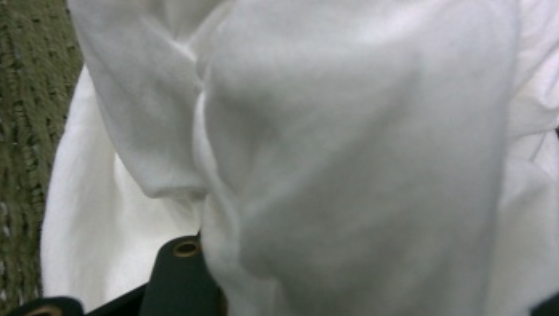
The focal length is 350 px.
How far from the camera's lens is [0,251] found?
162 mm

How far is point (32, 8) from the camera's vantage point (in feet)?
0.685

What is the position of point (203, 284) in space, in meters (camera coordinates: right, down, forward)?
(-0.015, 0.025, 0.068)

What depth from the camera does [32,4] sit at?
210mm

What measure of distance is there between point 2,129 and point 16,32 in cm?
5.9

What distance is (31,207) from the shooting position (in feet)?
0.553

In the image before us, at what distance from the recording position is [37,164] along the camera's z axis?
0.177m

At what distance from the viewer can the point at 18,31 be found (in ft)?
0.669

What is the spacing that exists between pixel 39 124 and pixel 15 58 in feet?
0.146

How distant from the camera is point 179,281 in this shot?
0.069m

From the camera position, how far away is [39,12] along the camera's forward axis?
208mm

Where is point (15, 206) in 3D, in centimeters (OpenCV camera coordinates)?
(-12.4, 2.3, 16.9)

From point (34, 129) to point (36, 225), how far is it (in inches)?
1.99

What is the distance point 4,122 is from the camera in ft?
0.605

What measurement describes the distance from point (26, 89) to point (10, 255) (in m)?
0.087

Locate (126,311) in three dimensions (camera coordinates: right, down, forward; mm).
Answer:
(-30, 31, 70)
